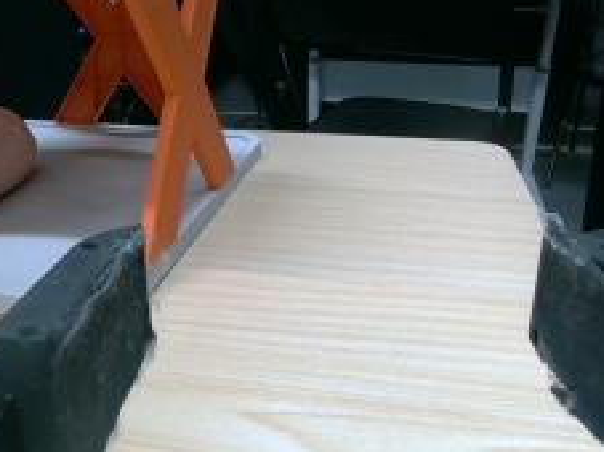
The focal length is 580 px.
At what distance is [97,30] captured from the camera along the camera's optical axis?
0.460 m

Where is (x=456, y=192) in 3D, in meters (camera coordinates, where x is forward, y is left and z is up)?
(0.400, -0.106, 0.023)

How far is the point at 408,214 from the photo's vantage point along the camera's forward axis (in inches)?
14.57

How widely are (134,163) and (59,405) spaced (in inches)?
14.66

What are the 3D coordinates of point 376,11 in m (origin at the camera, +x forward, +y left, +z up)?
(0.989, -0.127, 0.367)

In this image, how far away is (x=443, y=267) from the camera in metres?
0.309

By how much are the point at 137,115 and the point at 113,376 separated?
222.4 centimetres

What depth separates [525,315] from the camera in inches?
10.68

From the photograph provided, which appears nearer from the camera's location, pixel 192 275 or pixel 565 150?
pixel 192 275

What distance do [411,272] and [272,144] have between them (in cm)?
22.4

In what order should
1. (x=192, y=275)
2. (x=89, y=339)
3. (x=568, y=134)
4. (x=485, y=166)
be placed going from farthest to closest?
(x=568, y=134), (x=485, y=166), (x=192, y=275), (x=89, y=339)

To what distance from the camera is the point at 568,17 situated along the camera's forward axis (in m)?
1.889

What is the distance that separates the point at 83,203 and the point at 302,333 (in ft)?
0.582

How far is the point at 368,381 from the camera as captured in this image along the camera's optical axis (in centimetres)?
23.0

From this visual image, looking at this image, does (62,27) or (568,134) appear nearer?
(62,27)

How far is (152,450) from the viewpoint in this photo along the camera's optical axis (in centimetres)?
19.7

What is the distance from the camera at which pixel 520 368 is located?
0.237 metres

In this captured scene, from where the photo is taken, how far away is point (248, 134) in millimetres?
480

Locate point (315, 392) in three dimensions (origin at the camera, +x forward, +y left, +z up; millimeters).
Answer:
(224, -5, -64)

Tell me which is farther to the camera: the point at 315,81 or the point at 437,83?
the point at 315,81

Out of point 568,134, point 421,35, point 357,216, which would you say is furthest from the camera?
point 568,134

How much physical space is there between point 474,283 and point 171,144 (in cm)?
16.8

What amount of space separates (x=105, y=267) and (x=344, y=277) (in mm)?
225
